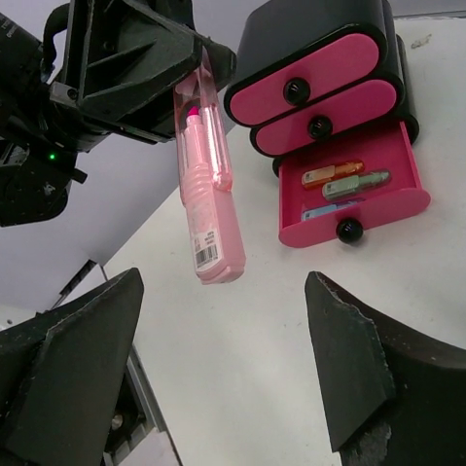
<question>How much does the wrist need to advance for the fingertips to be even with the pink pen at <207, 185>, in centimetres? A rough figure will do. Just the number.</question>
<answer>3</answer>
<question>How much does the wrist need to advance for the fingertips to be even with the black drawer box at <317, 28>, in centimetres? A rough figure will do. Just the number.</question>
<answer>34</answer>
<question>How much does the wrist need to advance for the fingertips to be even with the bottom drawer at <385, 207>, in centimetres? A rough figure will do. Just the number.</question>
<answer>21</answer>
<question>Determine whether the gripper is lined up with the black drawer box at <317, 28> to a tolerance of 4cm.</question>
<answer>nope</answer>
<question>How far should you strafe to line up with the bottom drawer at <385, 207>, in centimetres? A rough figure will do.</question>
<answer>right: 17</answer>
